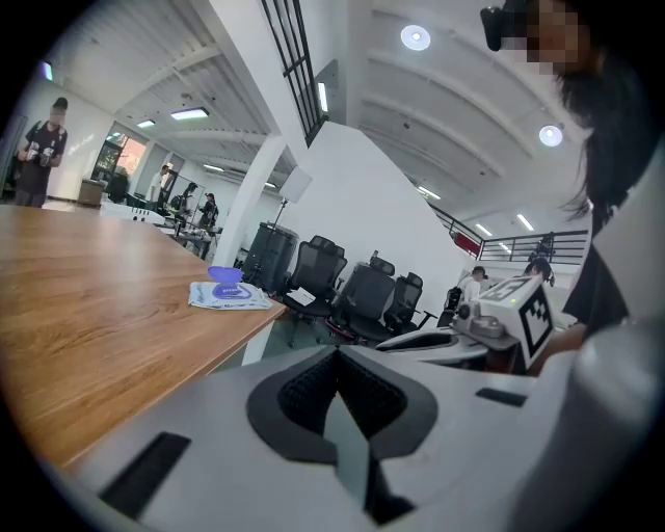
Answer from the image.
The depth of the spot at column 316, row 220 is 2.79 m.
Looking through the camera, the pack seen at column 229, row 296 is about 0.38 m away.
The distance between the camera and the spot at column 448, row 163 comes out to 4.34 m.
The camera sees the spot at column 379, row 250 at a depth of 2.83 m.
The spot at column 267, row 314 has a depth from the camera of 0.44 m.
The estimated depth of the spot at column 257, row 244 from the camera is 2.14 m.
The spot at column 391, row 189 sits 2.79 m from the camera.
